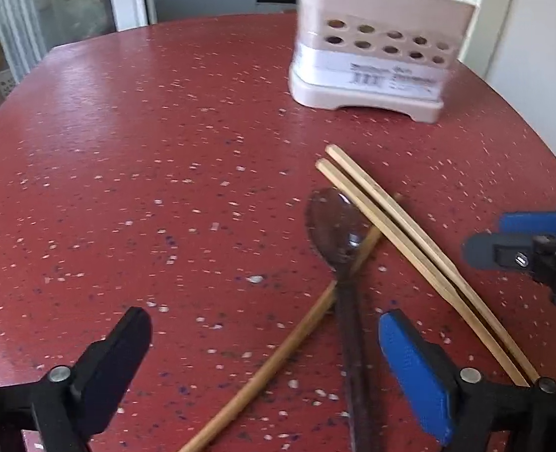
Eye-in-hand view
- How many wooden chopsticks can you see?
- There are three wooden chopsticks.
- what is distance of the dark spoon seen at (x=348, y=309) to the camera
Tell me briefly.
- About 14.6 centimetres from the camera.
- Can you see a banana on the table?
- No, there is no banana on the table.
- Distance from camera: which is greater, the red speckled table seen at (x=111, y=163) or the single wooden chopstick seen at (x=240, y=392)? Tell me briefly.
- The red speckled table is further.
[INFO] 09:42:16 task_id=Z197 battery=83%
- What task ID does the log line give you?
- Z197
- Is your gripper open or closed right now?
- It is open.
